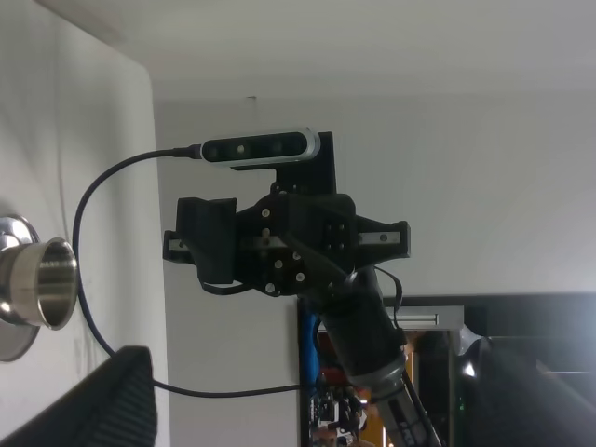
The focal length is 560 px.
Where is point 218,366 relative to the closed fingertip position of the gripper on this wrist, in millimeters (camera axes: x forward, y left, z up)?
(729, 130, -181)

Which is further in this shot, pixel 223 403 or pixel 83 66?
pixel 223 403

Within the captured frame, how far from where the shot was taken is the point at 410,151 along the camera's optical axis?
0.858m

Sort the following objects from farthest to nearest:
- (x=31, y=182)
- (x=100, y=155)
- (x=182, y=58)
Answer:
(x=182, y=58), (x=100, y=155), (x=31, y=182)

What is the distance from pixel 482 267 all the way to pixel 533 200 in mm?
126

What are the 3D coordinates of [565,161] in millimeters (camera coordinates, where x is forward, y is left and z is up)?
(860, -397, 98)

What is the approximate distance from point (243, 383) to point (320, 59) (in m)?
0.482

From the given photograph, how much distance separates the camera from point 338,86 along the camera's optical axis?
804 mm

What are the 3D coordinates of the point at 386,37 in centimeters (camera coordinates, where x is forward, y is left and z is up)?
(66.0, -9.7, 21.9)

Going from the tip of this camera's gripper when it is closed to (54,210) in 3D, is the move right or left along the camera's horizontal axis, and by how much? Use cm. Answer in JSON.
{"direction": "left", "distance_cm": 19.8}

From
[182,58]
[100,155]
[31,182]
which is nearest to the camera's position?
[31,182]

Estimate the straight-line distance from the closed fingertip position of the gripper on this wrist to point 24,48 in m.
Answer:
0.395

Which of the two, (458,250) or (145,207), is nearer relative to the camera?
(145,207)

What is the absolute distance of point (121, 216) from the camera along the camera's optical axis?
571 mm

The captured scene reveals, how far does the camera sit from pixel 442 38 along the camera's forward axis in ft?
2.210

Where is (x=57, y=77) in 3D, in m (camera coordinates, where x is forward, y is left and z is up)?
(0.463, 0.199, 0.120)

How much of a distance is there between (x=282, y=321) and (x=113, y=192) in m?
0.376

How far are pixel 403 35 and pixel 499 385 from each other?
2.026 feet

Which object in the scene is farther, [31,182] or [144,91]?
[144,91]

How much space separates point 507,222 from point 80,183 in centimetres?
62.7

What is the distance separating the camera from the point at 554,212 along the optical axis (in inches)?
33.99

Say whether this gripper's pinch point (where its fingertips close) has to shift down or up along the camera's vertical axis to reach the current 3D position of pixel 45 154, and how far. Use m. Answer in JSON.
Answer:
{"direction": "up", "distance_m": 0.086}

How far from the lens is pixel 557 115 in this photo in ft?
2.804

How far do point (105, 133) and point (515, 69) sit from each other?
21.57 inches

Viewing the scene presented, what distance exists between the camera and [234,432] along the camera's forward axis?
0.857 metres

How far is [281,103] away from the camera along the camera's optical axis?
84.7 cm

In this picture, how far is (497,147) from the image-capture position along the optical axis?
857 millimetres
